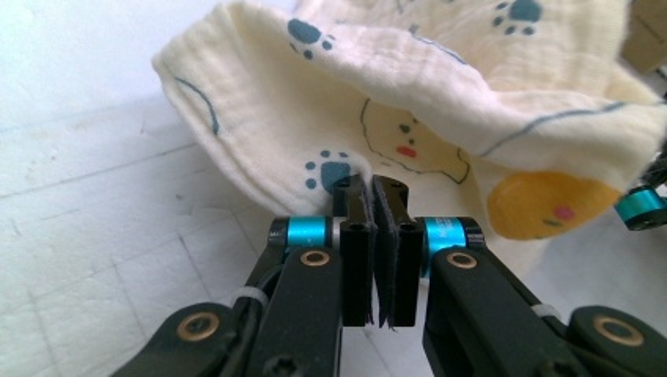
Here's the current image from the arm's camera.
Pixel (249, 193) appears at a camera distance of 4 inches.
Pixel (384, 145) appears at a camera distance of 4 inches.
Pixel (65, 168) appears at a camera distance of 4 inches.
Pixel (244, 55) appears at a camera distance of 4 inches.
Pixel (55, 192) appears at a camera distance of 4 inches.
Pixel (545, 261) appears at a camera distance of 7 inches.
